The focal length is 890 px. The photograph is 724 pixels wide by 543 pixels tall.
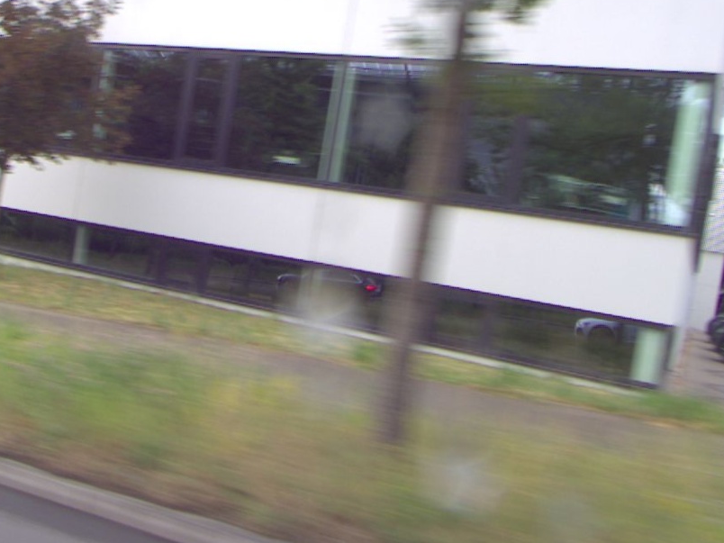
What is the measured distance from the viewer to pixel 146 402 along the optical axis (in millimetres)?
6318

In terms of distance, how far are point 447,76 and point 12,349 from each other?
4567 mm

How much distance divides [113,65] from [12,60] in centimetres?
409

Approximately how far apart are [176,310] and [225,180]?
3.91m

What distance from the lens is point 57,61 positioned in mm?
16374

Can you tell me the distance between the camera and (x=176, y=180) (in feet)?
62.4

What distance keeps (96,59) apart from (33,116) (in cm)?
173

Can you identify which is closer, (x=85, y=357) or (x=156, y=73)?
(x=85, y=357)

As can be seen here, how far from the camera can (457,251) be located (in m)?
17.1

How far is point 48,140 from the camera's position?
16118mm

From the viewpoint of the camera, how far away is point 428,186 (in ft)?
20.2

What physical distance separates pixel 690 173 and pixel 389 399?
11.4m

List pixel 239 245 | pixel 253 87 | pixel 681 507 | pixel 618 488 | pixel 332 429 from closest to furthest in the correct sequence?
1. pixel 681 507
2. pixel 618 488
3. pixel 332 429
4. pixel 239 245
5. pixel 253 87

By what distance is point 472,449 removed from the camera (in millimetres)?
6501

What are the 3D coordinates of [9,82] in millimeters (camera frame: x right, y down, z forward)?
(-6095, -3196, 14603)

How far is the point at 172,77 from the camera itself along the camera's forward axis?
21726 millimetres

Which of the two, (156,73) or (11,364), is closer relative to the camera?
(11,364)

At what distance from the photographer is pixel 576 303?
16435mm

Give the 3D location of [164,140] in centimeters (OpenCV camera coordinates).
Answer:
(-498, -321, 2192)

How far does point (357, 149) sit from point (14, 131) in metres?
16.4

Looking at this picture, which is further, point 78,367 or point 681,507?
point 78,367

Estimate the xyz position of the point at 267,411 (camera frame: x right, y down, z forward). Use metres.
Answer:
(-0.63, 0.89, 5.86)

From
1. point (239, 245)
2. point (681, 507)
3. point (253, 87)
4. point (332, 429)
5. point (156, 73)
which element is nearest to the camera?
point (681, 507)
